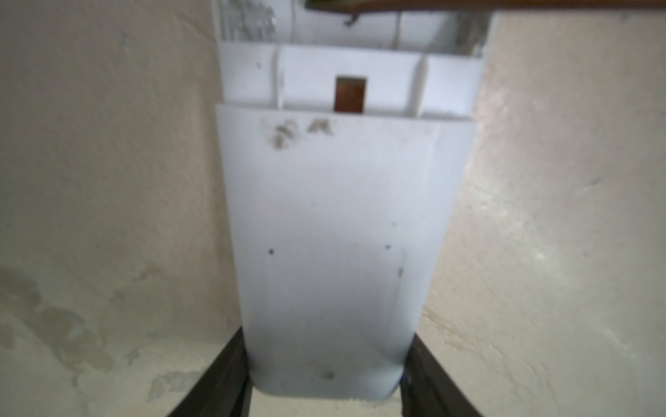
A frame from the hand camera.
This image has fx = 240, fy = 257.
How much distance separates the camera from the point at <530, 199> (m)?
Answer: It's roughly 0.073 m from the lens.
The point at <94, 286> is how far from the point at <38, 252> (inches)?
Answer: Approximately 0.8 in.
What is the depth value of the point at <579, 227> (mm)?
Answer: 78 mm or so.
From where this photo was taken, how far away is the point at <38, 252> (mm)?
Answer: Roughly 78 mm.
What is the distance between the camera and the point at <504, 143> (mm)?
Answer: Maybe 65 mm.
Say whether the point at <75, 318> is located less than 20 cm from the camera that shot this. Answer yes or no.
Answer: yes
